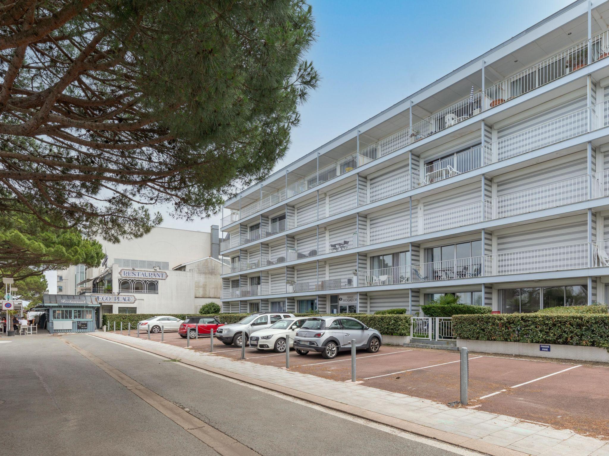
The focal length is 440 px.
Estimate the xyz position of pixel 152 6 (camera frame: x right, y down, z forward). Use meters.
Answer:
(-2.23, -3.25, 6.51)

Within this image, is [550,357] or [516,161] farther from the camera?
[516,161]

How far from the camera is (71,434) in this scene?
6465 millimetres

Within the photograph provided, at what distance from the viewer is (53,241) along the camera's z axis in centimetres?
2462

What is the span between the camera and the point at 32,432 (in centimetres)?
657

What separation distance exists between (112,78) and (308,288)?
2388cm

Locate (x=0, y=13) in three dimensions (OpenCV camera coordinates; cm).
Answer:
(-478, -338, 698)

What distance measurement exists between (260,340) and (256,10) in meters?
13.3

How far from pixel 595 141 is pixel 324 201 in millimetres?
18657

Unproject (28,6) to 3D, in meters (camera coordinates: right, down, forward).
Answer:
(-4.14, -3.34, 6.67)

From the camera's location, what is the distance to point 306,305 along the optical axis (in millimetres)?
34312

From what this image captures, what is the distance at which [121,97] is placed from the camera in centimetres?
972

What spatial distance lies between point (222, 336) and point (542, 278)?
1383 centimetres

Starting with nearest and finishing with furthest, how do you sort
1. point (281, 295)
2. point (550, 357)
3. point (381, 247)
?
1. point (550, 357)
2. point (381, 247)
3. point (281, 295)

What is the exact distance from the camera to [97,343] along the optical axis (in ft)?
83.4

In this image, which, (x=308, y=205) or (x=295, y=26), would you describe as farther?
(x=308, y=205)

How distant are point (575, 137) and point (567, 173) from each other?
6.03 ft

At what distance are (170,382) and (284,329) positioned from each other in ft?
25.1

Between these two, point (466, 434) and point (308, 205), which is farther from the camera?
point (308, 205)

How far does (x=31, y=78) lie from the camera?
1060cm

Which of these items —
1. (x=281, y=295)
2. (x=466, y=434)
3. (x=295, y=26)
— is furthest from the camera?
(x=281, y=295)

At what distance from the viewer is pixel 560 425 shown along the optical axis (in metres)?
6.81

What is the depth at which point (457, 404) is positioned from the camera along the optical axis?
816 centimetres
